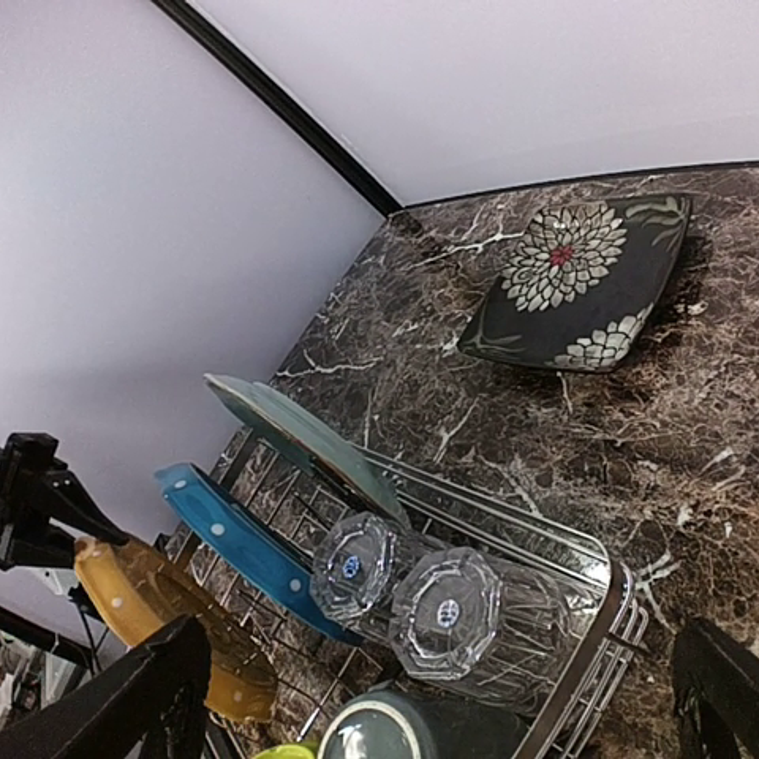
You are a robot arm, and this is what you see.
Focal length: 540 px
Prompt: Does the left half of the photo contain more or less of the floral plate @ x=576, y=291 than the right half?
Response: less

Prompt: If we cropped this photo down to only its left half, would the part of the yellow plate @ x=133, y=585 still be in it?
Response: yes

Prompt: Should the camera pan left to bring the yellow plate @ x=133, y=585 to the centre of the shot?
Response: yes

